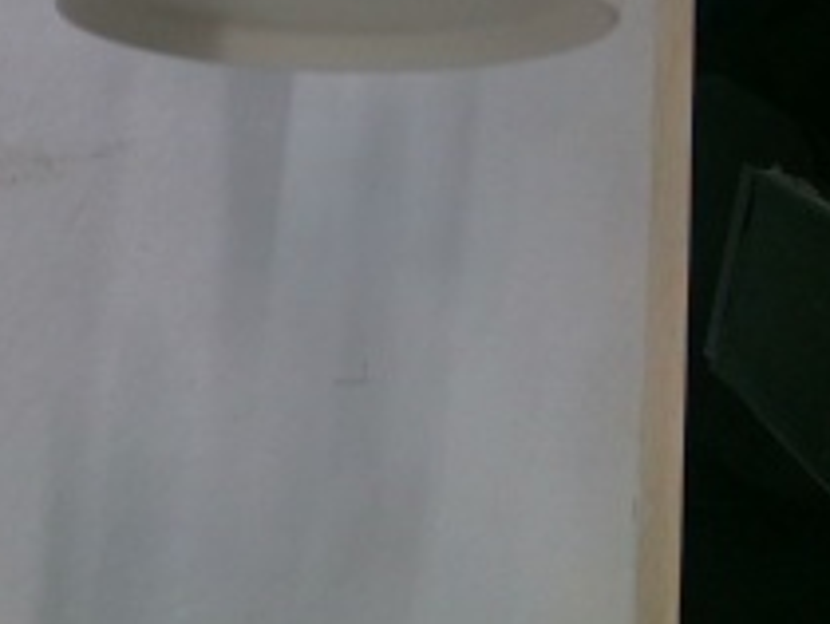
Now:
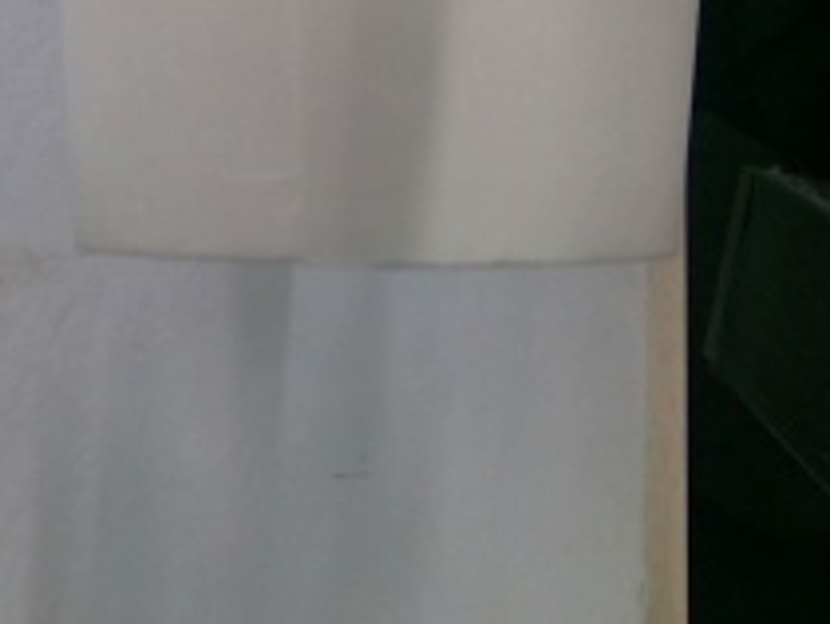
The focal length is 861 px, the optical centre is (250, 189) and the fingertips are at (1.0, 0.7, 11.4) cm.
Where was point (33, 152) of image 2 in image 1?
[48, 55]
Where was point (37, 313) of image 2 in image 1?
[49, 215]
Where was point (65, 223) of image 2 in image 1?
[76, 126]
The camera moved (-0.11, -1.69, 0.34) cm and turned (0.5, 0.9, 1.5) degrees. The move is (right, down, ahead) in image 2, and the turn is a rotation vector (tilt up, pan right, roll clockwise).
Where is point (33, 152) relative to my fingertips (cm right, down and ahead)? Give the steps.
In image 1: (48, 55)
Lens distortion: small
Without the rotation = (48, 55) rotated by (-0.5, -0.9, -1.5) degrees = (31, 68)
Disparity in y = 68 - 152 = -84 px
Pixels from centre = 68 - 189 = -121 px
Depth = (focal length · move down - pixels from centre · move ahead) / disparity = (861 · (-1.69) - (-121) · 0.34) / (-84) = (-1455.09 - (-41.14)) / (-84) = -1413.95 / (-84) = 16.8 cm
Right of the camera = (x - centre x) · depth / focal length = (33 - 250) · 16.8 / 861 = -4.2 cm
Down from the camera = (y - centre y) · depth / focal length = (152 - 189) · 16.8 / 861 = -0.7 cm
From the fingertips = (right, down, depth) - fingertips = (-4.2, -0.7, 16.8) - (1.0, 0.7, 11.4) = (-5.2, -1.4, 5.4) cm
Between the fingers? no
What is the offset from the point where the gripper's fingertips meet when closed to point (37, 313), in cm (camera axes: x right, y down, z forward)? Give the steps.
In image 1: (49, 215)
Lens distortion: small
Without the rotation = (49, 215) rotated by (-0.5, -0.9, -1.5) degrees = (35, 228)
Disparity in y = 228 - 313 = -85 px
Pixels from centre = 228 - 189 = 39 px
Depth = (focal length · move down - pixels from centre · move ahead) / disparity = (861 · (-1.69) - 39 · 0.34) / (-85) = (-1455.09 - 13.26) / (-85) = -1468.35 / (-85) = 17.3 cm
Right of the camera = (x - centre x) · depth / focal length = (37 - 250) · 17.3 / 861 = -4.3 cm
Down from the camera = (y - centre y) · depth / focal length = (313 - 189) · 17.3 / 861 = 2.5 cm
From the fingertips = (right, down, depth) - fingertips = (-4.3, 2.5, 17.3) - (1.0, 0.7, 11.4) = (-5.3, 1.8, 5.9) cm
Between the fingers? no
